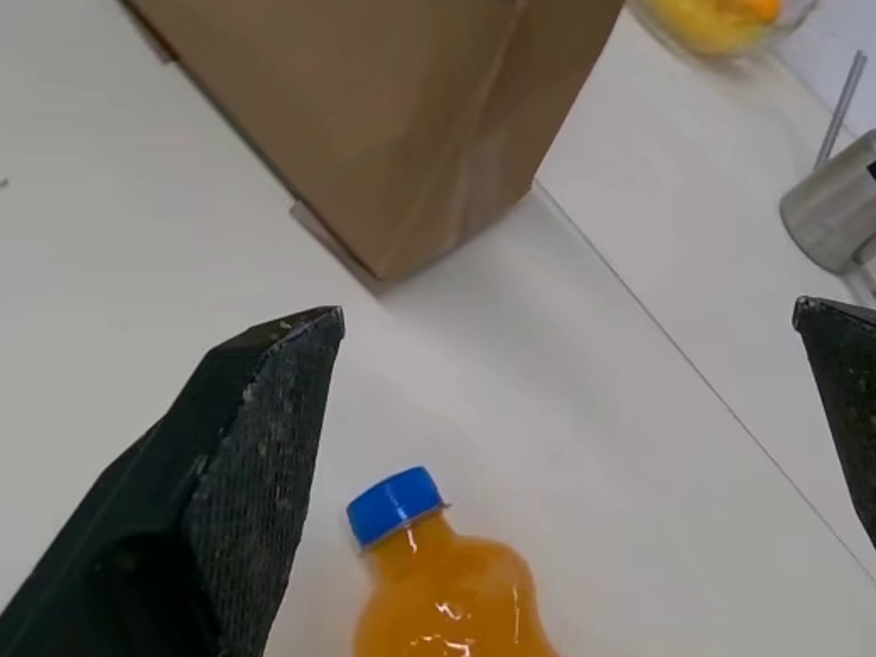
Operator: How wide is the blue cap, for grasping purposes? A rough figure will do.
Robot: About 14 millimetres
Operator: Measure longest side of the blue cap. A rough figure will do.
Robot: About 27 millimetres
